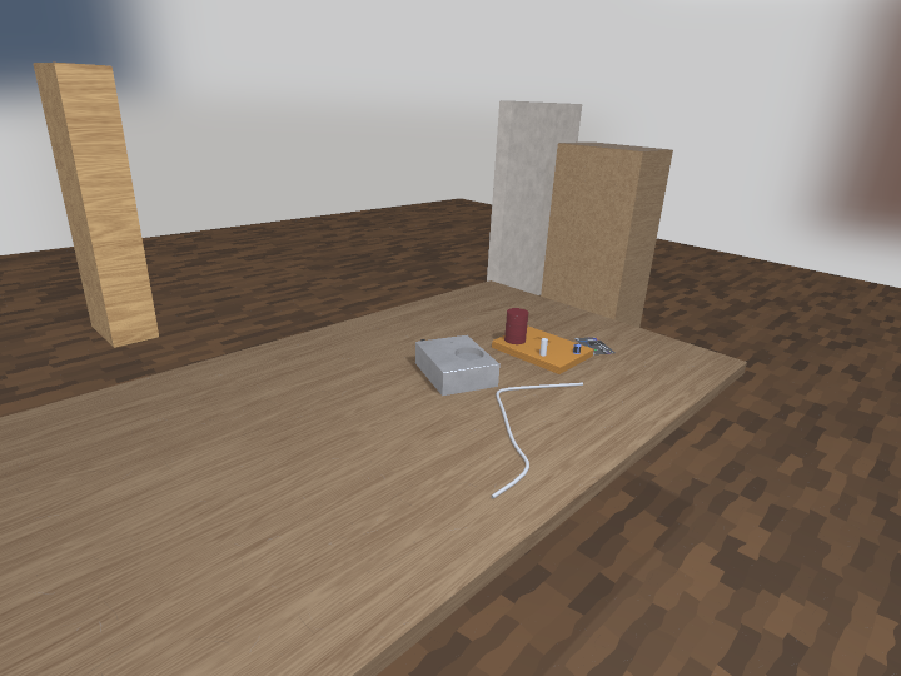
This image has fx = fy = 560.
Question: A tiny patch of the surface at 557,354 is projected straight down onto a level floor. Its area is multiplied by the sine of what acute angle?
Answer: ~90 deg

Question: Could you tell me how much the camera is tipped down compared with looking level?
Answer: ~23 deg

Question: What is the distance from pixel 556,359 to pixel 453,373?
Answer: ~0.236 meters

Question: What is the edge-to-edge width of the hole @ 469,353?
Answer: ~0.054 meters

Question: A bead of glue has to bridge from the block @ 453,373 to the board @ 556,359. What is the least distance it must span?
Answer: ~0.070 meters

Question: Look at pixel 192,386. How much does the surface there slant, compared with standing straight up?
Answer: ~90 deg

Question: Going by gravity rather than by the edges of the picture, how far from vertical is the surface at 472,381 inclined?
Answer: ~0 deg

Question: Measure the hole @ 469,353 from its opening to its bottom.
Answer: ~0.012 meters

